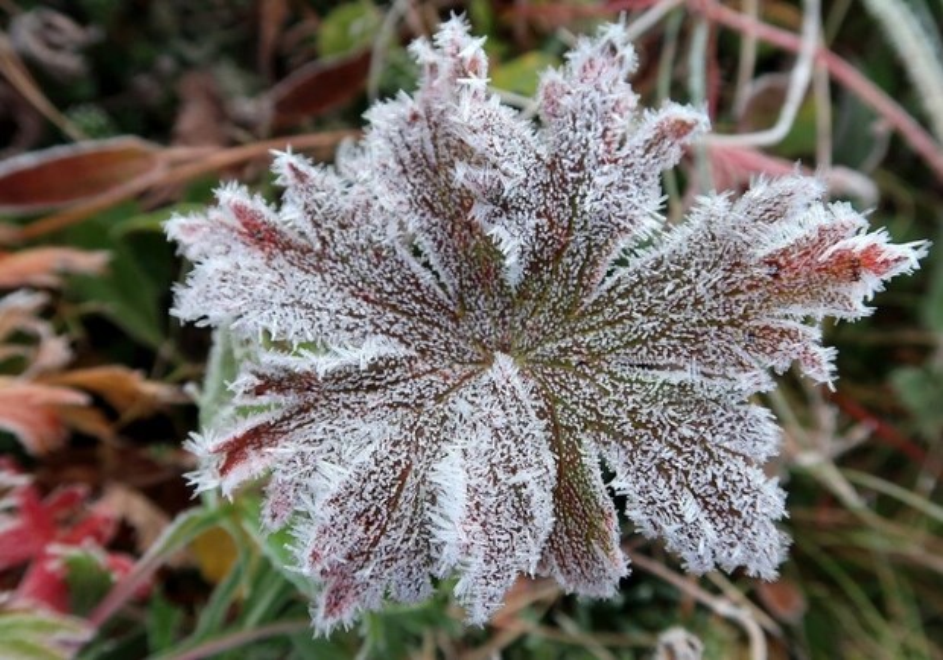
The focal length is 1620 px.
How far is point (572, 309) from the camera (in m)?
0.135
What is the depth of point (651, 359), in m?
0.132
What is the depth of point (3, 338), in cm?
17.8
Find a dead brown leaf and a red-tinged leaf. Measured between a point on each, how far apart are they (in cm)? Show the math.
Dead brown leaf: at (120, 390), depth ~ 17.5 cm
Red-tinged leaf: at (318, 88), depth ~ 18.7 cm
Difference in the image plane ~ 4.0 cm
Depth difference = 18.7 - 17.5 = 1.2 cm
Distance = sqrt(difference in the image plane**2 + depth difference**2) = sqrt(4.0**2 + 1.2**2) = 4.2 cm
